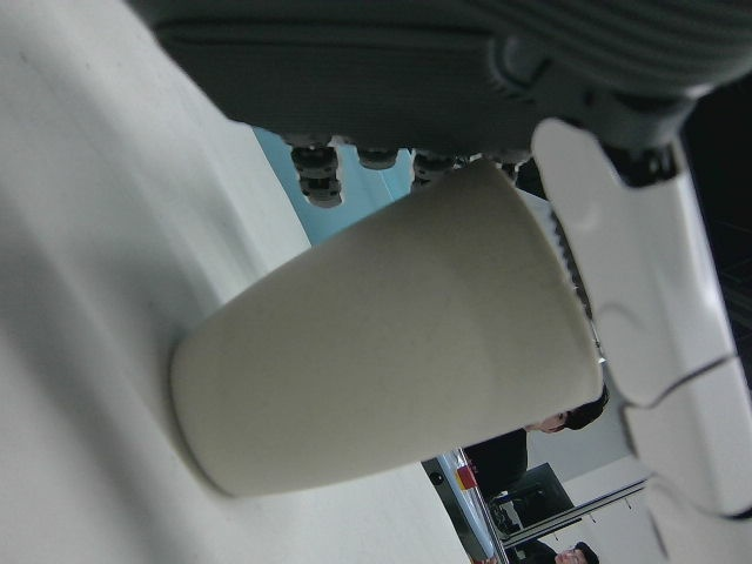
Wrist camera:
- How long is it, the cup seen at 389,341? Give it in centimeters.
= 8.5
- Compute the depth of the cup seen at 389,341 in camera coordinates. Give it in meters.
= 0.102
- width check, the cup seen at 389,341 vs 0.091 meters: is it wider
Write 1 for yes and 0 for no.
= 0
